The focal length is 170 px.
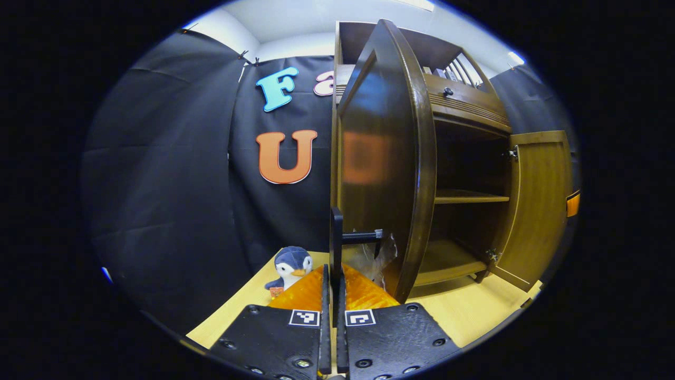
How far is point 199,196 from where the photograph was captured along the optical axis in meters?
0.538

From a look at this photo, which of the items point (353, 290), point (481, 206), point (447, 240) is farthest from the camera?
point (447, 240)

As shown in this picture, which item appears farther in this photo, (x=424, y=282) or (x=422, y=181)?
(x=424, y=282)

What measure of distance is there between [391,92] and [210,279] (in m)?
0.943

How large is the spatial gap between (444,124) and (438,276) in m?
0.477

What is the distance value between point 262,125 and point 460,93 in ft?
2.758

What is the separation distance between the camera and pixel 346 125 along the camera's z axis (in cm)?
27.1

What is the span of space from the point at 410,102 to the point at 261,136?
31.72 inches

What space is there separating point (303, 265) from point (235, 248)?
585 mm

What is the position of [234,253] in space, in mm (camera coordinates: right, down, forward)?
(-521, 357, 705)

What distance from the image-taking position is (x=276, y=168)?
75.8cm

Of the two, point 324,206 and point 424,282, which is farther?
point 324,206

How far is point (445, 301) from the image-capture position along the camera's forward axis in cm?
32.9

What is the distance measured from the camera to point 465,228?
539 millimetres

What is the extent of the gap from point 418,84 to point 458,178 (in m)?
0.699

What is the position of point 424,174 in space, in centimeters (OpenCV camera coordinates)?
(5.4, -1.2, 9.2)

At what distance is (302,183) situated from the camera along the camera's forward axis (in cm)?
76.9

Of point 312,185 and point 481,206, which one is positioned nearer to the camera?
point 481,206

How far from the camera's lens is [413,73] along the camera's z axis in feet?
0.278

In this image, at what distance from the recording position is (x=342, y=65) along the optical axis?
11.37 inches

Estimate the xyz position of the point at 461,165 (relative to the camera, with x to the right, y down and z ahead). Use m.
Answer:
(0.545, -0.132, 0.581)

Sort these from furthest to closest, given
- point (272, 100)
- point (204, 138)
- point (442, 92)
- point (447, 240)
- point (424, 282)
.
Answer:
point (272, 100), point (447, 240), point (204, 138), point (424, 282), point (442, 92)

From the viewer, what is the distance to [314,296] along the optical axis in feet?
0.273
